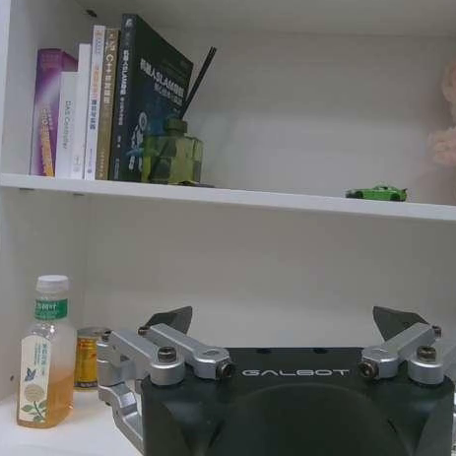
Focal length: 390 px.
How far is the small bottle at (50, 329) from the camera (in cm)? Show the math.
Real span ≈ 20.5 cm
Opposite edges: (43, 427), (54, 276)
Span in the image = sqrt((54 - 43)^2 + (427 - 276)^2) = 151 px
Distance from the camera = focal length * real span / span in the image = 390 * 20.5 / 151 = 52.9 cm
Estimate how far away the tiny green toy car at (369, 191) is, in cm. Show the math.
Real span ≈ 7.7 cm
Opposite edges: (349, 190), (406, 194)
Span in the image = sqrt((406 - 349)^2 + (194 - 190)^2) = 57 px
Distance from the camera = focal length * real span / span in the image = 390 * 7.7 / 57 = 52.7 cm
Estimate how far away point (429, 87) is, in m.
0.711
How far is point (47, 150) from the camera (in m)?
0.603
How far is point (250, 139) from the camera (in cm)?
75.0
